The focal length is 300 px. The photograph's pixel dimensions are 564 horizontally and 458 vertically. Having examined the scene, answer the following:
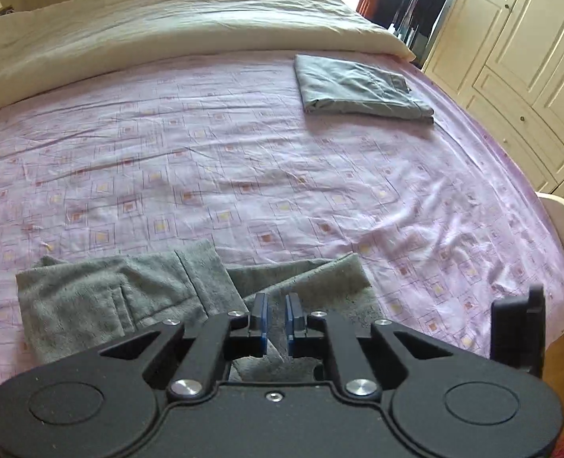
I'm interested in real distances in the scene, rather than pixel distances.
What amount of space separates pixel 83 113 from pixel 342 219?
1.692 feet

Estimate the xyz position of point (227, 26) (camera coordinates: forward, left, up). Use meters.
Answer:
(0.619, 0.133, 0.513)

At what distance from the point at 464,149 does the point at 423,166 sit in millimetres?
201

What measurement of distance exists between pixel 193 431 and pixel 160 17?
3.055 ft

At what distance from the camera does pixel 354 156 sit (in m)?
0.485

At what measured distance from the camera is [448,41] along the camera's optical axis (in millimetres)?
1559

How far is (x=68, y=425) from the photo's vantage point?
3.9 centimetres

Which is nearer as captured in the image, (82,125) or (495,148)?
(82,125)

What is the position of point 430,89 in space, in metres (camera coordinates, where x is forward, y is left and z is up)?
(0.739, -0.442, 0.413)

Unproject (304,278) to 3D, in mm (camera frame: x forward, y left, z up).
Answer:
(314, -24, -53)

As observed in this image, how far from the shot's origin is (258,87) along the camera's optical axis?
56.5cm

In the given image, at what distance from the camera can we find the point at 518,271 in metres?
0.399

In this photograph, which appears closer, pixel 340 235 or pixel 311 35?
pixel 340 235

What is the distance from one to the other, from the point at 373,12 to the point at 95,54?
6.477 feet

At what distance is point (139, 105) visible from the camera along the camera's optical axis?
0.481 m

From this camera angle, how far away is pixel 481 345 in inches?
12.31

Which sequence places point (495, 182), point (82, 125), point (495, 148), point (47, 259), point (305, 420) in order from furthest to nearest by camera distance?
point (495, 148), point (495, 182), point (82, 125), point (47, 259), point (305, 420)

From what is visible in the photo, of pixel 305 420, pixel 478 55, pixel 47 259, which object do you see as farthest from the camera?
pixel 478 55

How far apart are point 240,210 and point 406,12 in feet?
7.302

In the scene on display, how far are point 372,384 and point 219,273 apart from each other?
27.2 centimetres

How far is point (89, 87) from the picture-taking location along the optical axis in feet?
1.677

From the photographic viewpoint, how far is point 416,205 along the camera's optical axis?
0.442m

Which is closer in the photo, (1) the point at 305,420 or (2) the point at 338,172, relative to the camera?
(1) the point at 305,420
